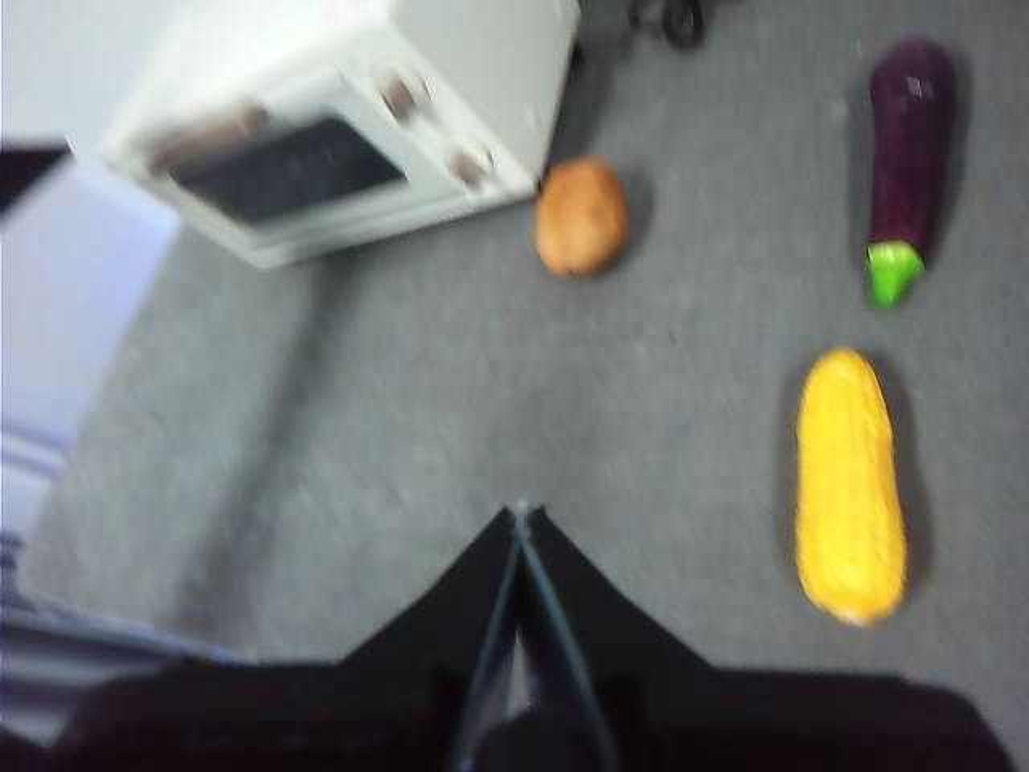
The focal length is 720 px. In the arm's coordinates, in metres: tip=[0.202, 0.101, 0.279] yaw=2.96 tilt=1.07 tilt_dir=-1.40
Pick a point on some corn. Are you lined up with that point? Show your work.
Corn: pixel (852, 550)
Going straight down, the gripper lands at: (841, 735)
Gap right in the image ≈ 0.030 m
Gap up in the image ≈ 0.065 m
Image right, in the arm's axes = (cos(yaw), sin(yaw)) = (cos(2.96), sin(2.96)) = (-0.984, 0.181)
Image up, in the arm's axes = (-sin(yaw), cos(yaw)) = (-0.181, -0.984)
Move = gap right * image right + gap up * image up = 0.030 * (-0.984, 0.181) + 0.065 * (-0.181, -0.984) = (-0.041, -0.059) m
New position = tip + move = (0.202, 0.101) + (-0.041, -0.059) = (0.161, 0.042) m
Length of the move = sqrt((-0.041)^2 + (-0.059)^2) = 0.072 m
Lined up (within 0.02 m)? 0.072 >= 0.02, so no
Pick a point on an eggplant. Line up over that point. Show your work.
Eggplant: pixel (912, 87)
Going straight down, the gripper lands at: (841, 735)
Gap right in the image ≈ 0.120 m
Gap up in the image ≈ 0.304 m
Image right, in the arm's axes = (cos(yaw), sin(yaw)) = (cos(2.96), sin(2.96)) = (-0.984, 0.181)
Image up, in the arm's axes = (-sin(yaw), cos(yaw)) = (-0.181, -0.984)
Move = gap right * image right + gap up * image up = 0.120 * (-0.984, 0.181) + 0.304 * (-0.181, -0.984) = (-0.173, -0.277) m
New position = tip + move = (0.202, 0.101) + (-0.173, -0.277) = (0.029, -0.176) m
Length of the move = sqrt((-0.173)^2 + (-0.277)^2) = 0.327 m
Lined up already (within 0.02 m)? 0.327 >= 0.02, so no
